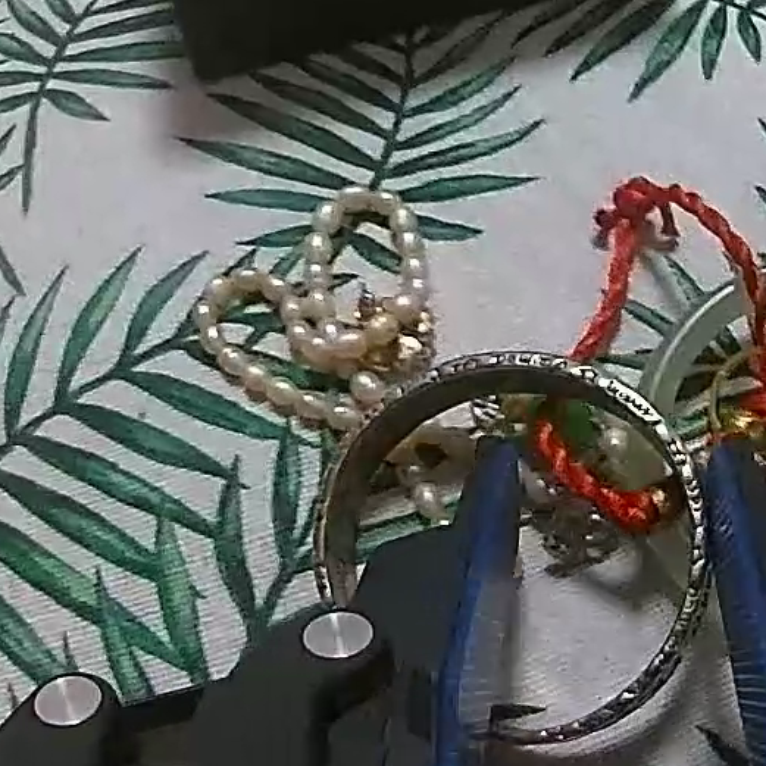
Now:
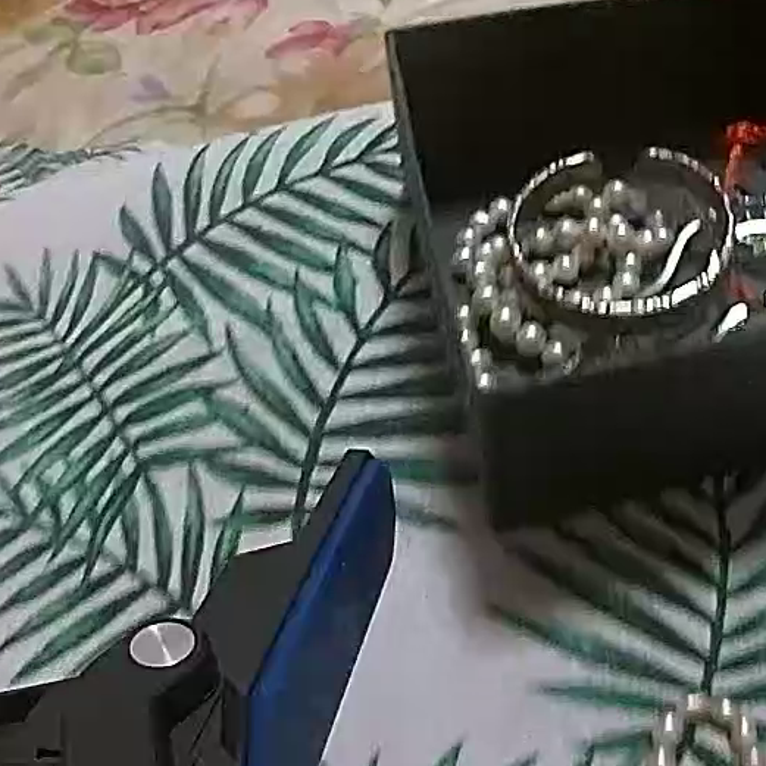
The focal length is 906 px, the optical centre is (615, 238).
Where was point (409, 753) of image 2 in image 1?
[91, 264]
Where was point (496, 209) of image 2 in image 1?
out of view
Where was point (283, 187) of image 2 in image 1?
out of view
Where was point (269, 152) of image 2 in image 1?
out of view
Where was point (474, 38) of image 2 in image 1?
out of view
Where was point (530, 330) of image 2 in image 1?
out of view
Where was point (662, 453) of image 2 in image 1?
out of view
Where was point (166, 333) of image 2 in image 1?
out of view
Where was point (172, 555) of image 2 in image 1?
out of view
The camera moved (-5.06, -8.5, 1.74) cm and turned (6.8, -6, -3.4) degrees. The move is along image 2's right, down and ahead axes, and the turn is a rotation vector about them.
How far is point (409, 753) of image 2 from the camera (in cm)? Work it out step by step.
In image 1: (91, 264)
Lens distortion: too large to triangulate
Depth ~ 15.9 cm
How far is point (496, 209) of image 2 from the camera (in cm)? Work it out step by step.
In image 1: out of view, so can't triangulate
Depth ~ 25.7 cm
